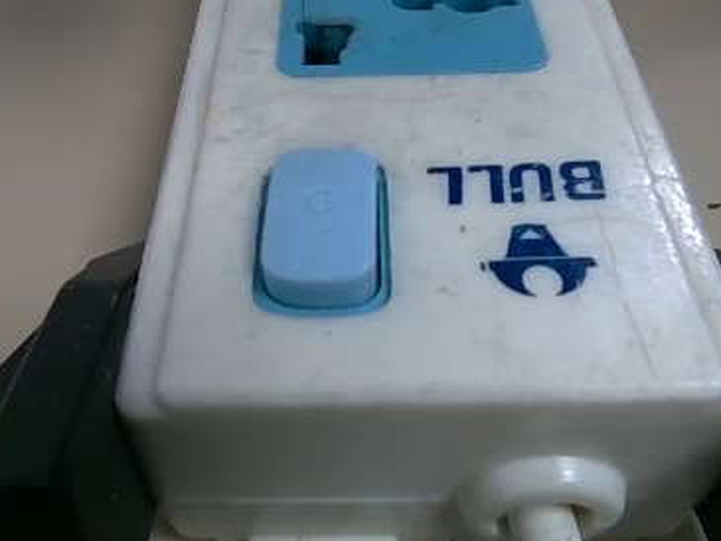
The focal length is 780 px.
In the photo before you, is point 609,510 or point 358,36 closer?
point 609,510

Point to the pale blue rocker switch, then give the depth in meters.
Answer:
(324,233), 0.073 meters

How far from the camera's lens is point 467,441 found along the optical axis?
0.071 meters

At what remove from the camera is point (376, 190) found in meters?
0.077

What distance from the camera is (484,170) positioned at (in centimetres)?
8.2

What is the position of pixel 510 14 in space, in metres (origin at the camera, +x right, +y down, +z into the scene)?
(0.020, -0.034, 0.100)

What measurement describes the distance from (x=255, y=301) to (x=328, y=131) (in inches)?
0.95

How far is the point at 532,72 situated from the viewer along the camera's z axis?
9.3cm

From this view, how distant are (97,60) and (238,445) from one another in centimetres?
10.1

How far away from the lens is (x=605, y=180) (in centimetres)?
8.1

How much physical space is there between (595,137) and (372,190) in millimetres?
27

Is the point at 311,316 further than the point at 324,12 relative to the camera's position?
No

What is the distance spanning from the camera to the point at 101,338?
0.072 m

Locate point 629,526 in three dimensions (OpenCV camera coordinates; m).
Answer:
(0.028, 0.027, 0.085)

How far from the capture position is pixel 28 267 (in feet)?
0.376

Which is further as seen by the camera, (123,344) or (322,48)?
(322,48)

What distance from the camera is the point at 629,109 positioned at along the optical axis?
88 mm
